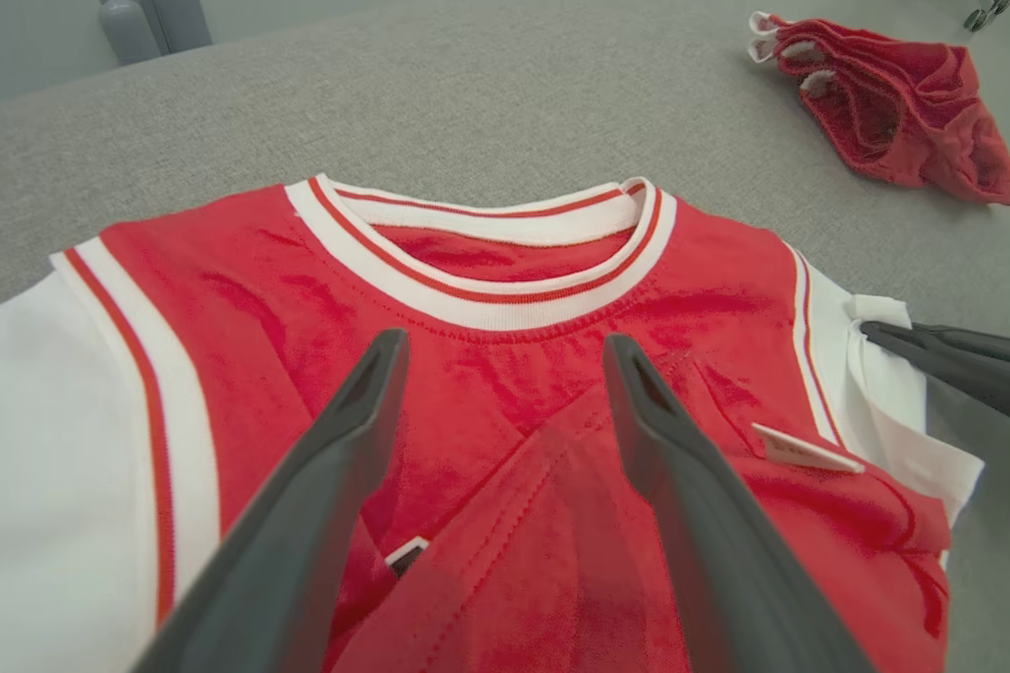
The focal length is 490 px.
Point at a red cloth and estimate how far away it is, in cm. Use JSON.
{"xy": [890, 93], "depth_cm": 25.7}
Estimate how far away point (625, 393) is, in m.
0.09
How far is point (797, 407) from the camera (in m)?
0.20
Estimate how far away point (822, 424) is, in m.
0.19
